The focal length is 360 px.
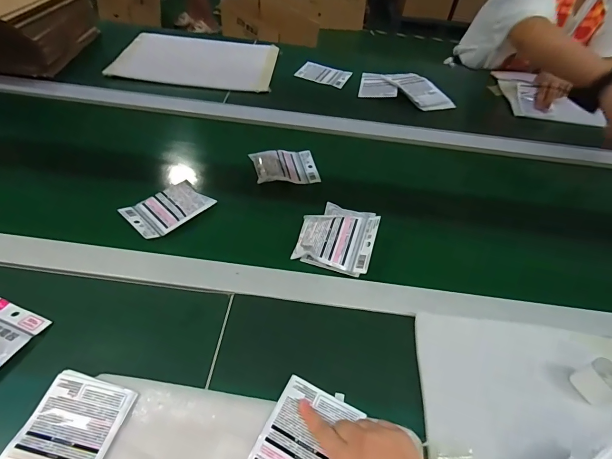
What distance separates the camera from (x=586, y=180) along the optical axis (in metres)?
0.904

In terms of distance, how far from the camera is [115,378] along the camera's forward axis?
41.9 cm

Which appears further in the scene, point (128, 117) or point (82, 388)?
point (128, 117)

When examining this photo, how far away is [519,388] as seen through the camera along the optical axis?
1.502 ft

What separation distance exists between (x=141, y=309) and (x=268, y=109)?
526mm

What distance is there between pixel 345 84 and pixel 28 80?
77.7 centimetres

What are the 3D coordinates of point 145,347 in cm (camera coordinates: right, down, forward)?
(-31.4, 23.1, 70.2)

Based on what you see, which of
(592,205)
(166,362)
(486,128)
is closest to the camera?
(166,362)

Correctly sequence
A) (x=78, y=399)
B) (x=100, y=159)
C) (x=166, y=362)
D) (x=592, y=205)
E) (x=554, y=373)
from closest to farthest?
(x=78, y=399), (x=554, y=373), (x=166, y=362), (x=100, y=159), (x=592, y=205)

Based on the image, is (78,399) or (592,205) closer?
(78,399)

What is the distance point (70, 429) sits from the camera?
15.09 inches

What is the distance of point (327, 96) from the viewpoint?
924 mm

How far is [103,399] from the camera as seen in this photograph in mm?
403

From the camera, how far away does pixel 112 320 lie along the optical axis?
2.137ft

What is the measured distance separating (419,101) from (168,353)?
82.1cm

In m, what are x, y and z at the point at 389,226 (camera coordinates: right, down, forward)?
(0.201, -0.008, 0.864)

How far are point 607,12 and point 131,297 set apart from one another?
1.389 metres

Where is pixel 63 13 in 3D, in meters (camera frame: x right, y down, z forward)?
(-0.577, -0.516, 0.852)

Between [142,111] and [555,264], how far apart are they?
3.658ft

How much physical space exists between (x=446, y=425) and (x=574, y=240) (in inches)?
30.51

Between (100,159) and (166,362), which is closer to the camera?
(166,362)

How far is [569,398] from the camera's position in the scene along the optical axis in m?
0.444

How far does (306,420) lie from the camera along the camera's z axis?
40.5 centimetres
